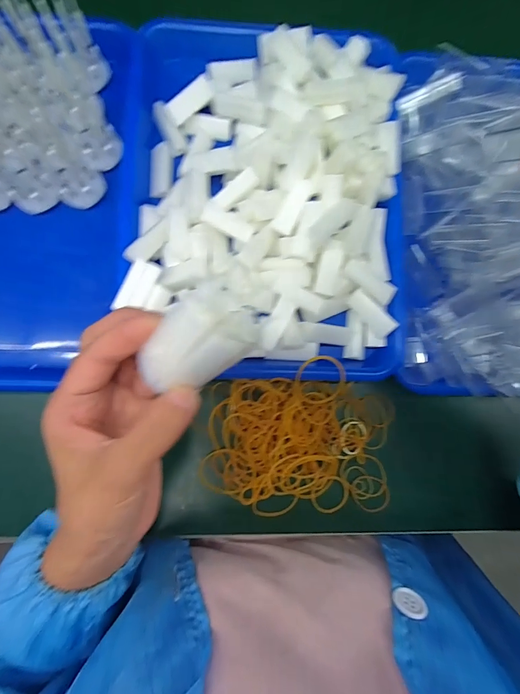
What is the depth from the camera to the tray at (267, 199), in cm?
30.5
